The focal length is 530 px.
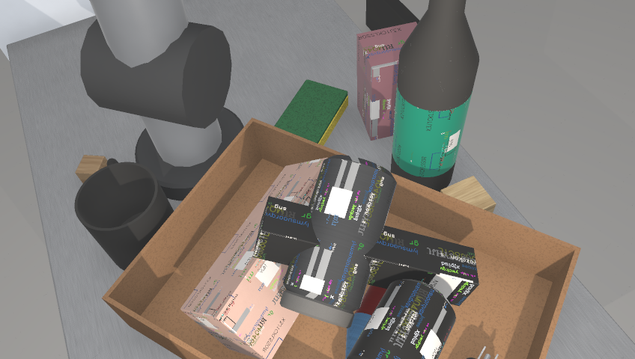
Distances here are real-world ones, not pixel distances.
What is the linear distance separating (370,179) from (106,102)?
0.296m

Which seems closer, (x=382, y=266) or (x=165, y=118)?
(x=382, y=266)

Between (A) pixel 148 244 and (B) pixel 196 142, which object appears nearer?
(A) pixel 148 244

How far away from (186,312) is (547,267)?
36.6 cm

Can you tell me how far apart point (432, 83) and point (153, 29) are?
26.5 cm

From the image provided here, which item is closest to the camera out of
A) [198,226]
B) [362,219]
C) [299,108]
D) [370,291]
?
[362,219]

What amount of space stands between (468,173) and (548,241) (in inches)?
6.31

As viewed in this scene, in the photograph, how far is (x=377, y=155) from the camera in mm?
678

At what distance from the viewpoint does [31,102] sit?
779mm

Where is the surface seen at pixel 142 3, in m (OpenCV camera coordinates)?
(-0.156, -0.157, 0.470)

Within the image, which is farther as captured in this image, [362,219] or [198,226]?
[198,226]

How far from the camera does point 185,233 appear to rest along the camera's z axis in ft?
1.921

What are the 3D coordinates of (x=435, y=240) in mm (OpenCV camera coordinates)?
(111, 57, 495)

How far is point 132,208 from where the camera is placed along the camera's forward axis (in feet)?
2.080

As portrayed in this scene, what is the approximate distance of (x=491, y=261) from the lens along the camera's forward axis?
1.892 feet

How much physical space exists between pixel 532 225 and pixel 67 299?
1.431 metres

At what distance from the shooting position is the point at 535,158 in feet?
5.911

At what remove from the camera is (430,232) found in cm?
60.3

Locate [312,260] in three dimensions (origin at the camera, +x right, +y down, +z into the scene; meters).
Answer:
(-0.004, 0.070, 0.453)

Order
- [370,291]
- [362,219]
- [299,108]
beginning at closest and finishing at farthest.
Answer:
1. [362,219]
2. [370,291]
3. [299,108]

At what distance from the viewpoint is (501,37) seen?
2176mm

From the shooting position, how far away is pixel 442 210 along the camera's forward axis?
0.563 metres

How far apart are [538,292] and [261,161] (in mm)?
359
